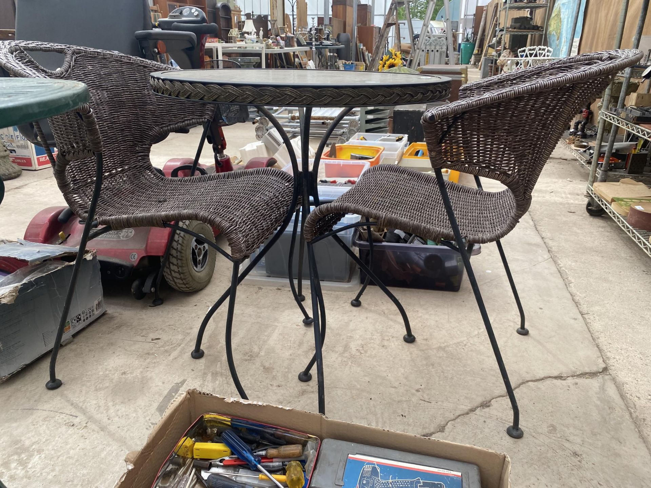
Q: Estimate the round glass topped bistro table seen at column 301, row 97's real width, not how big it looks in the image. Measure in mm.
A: Just about 554 millimetres.
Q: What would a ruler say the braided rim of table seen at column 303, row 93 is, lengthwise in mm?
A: Maybe 552 millimetres.
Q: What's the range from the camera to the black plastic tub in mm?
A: 1913 millimetres from the camera.
